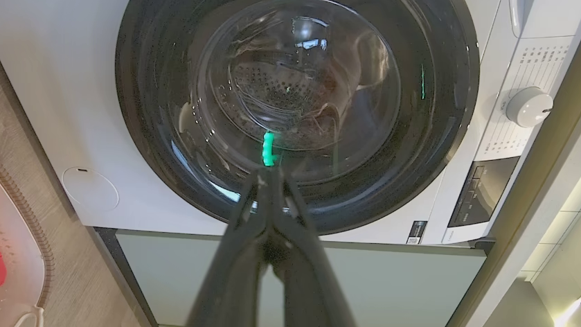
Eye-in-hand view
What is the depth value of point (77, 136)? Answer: It's roughly 55.5 cm from the lens.
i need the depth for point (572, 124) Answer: Around 46.3 cm.
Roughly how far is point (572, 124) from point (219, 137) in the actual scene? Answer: Around 49.9 cm, point to point.
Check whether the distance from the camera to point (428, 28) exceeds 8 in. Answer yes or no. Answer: Yes
